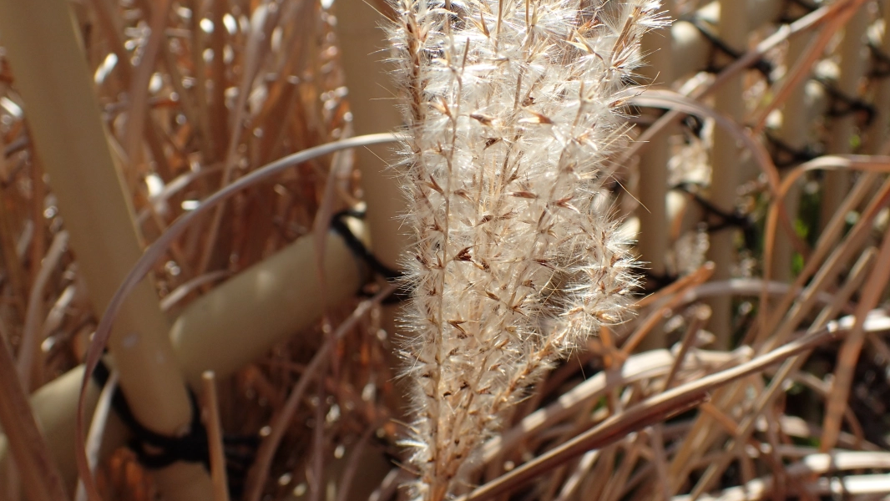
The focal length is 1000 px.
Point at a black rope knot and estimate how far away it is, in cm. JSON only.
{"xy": [725, 49], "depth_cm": 89.7}
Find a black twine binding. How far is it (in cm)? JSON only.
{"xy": [180, 445], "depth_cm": 59.3}
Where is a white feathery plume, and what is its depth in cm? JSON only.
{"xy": [505, 196], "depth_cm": 38.2}
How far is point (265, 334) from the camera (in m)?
0.651
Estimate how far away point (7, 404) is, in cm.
45.4
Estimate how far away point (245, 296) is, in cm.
64.5
